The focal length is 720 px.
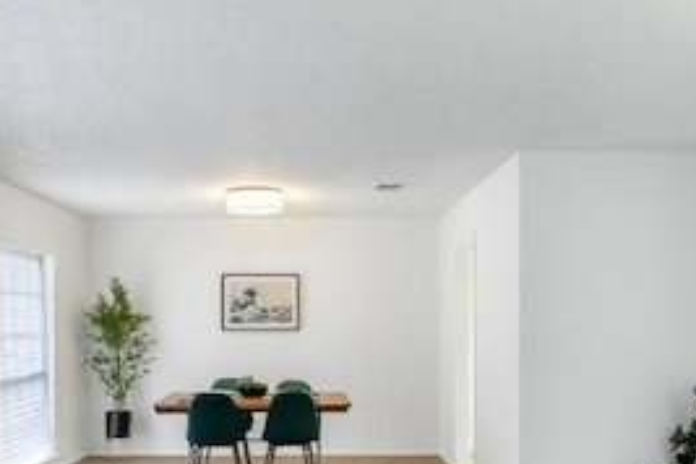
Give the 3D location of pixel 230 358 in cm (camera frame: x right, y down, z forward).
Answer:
(-127, 138, 750)

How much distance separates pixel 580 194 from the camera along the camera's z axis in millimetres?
4825

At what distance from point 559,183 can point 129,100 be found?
2755 millimetres

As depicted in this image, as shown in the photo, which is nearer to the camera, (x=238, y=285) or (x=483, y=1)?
(x=483, y=1)

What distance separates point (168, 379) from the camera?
7.39 m

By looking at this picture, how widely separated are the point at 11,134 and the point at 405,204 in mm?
3703

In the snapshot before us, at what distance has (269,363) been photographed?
7.52 meters

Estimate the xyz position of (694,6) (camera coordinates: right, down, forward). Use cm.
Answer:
(122, -77, 275)

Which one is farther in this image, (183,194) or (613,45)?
(183,194)

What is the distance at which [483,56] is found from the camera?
3.17 meters

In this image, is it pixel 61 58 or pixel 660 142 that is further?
pixel 660 142

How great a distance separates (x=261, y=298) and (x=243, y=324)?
1.12 ft

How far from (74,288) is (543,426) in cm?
477

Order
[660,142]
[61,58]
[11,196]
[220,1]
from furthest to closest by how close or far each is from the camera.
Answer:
[11,196] → [660,142] → [61,58] → [220,1]

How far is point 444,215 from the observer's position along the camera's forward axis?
753 cm

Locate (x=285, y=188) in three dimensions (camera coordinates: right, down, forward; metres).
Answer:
(-0.54, -0.32, 6.00)

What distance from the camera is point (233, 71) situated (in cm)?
326

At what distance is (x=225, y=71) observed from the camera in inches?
128

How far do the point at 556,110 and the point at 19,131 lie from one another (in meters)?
3.01

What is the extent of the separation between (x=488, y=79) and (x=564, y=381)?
7.14 ft

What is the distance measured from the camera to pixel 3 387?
5.55 metres

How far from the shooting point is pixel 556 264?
475cm

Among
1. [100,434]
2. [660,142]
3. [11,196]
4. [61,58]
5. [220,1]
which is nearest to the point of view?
[220,1]
